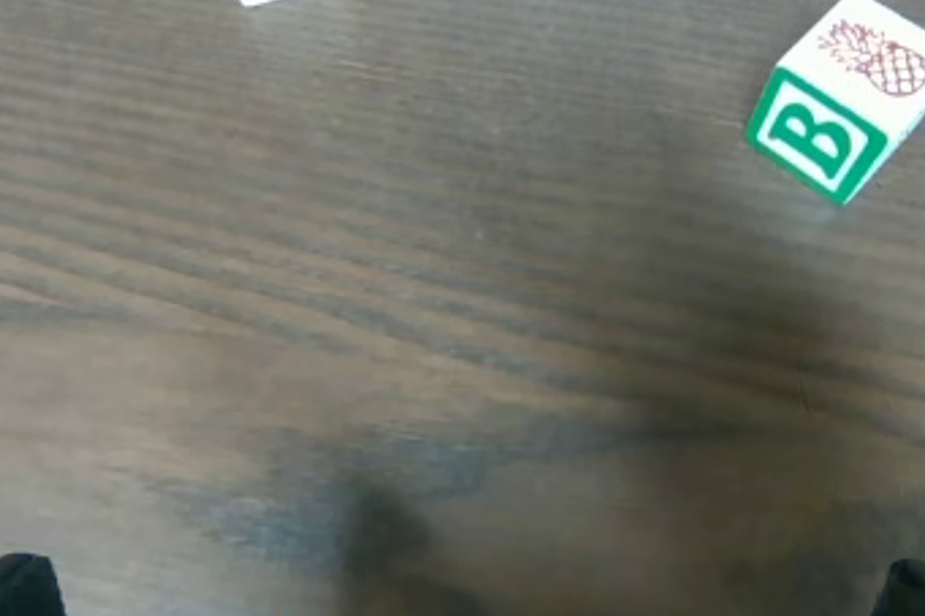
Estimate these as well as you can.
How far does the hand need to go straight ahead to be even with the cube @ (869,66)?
The cube @ (869,66): 0.124 metres.
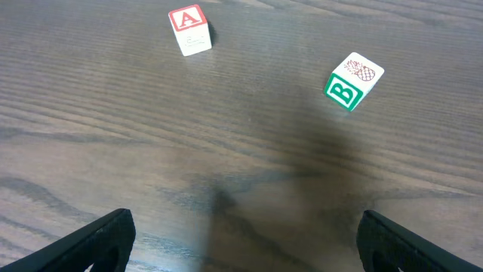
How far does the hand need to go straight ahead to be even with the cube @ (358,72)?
The cube @ (358,72): 0.124 metres.
